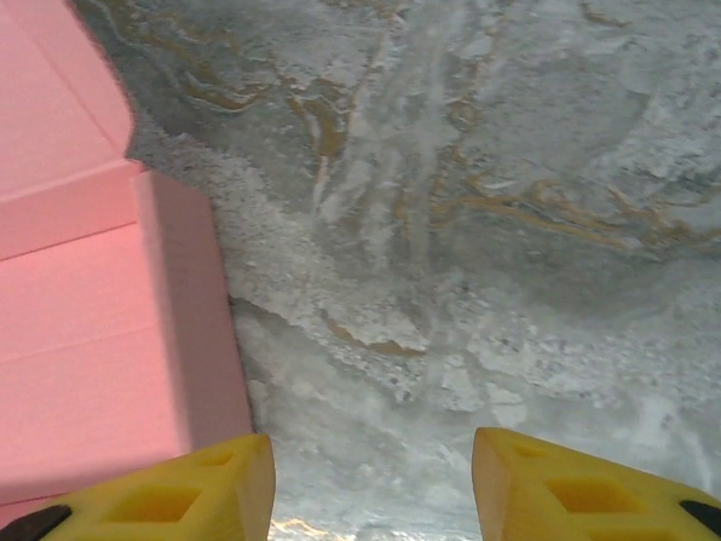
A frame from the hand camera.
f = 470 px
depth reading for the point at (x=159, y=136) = 19 cm
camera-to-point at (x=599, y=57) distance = 16 cm
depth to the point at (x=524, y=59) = 16 cm
